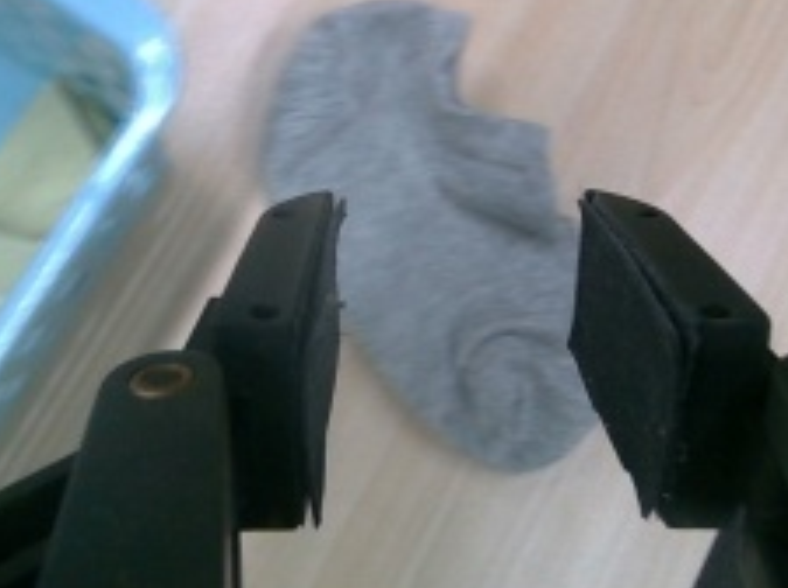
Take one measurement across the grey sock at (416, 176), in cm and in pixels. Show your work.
True size ~ 14.8 cm
Edge pixels: (323, 17), (572, 443)
Size in pixels = sqrt((572 - 323)**2 + (443 - 17)**2) = 493 px
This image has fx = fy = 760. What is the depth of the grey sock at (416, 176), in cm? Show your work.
Distance from the camera = focal length * true size / size in pixels = 760 * 14.8 / 493 = 22.8 cm
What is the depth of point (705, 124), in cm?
25.6
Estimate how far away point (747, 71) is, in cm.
26.1
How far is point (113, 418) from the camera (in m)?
0.065
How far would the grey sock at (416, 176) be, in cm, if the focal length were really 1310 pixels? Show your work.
Distance from the camera = focal length * true size / size in pixels = 1310 * 14.8 / 493 = 39.3 cm
